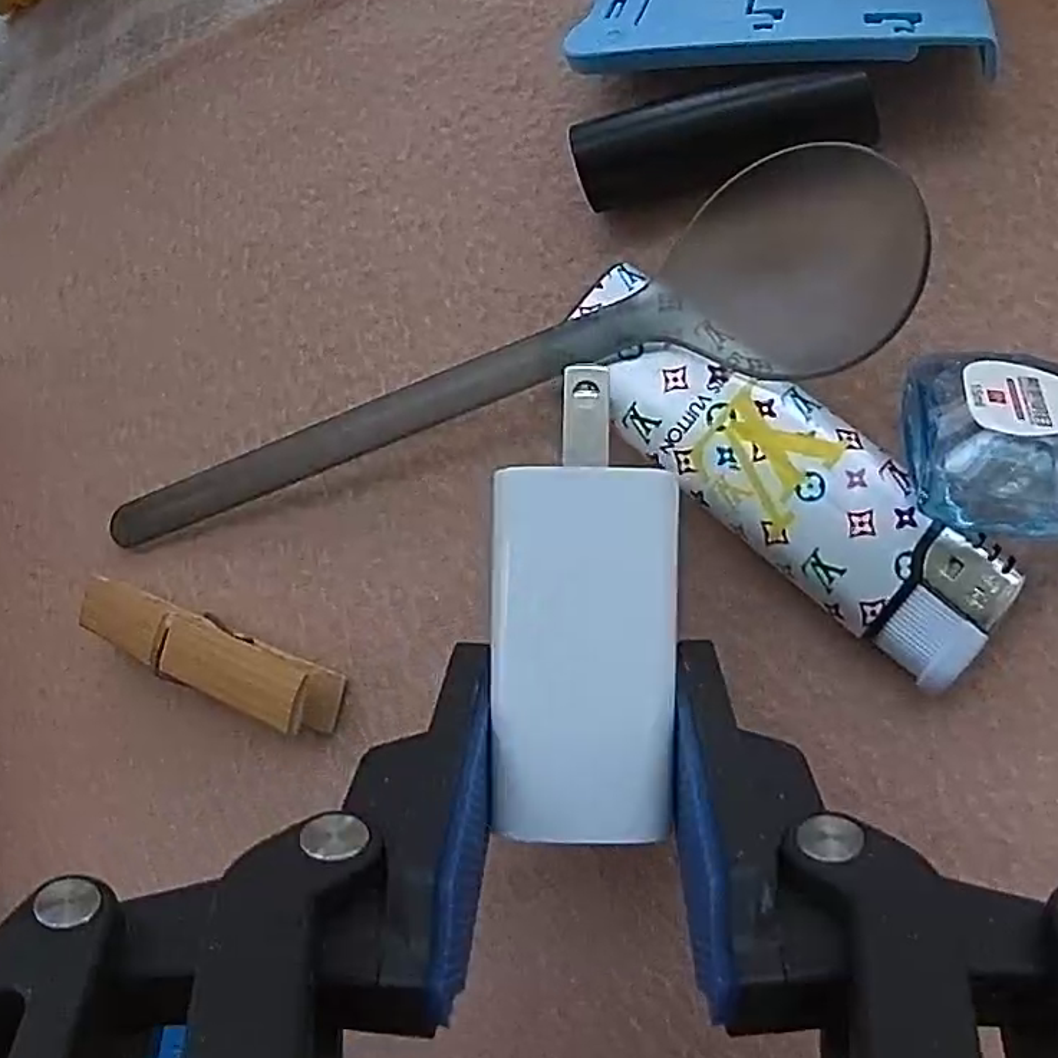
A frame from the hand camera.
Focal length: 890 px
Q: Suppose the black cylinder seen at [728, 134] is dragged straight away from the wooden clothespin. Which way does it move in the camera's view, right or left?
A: right
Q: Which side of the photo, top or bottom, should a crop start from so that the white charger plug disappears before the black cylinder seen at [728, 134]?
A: bottom
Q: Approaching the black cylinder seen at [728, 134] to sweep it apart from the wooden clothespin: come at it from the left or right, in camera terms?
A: left
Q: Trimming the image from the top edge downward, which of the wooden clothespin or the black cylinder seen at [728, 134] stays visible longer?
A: the wooden clothespin
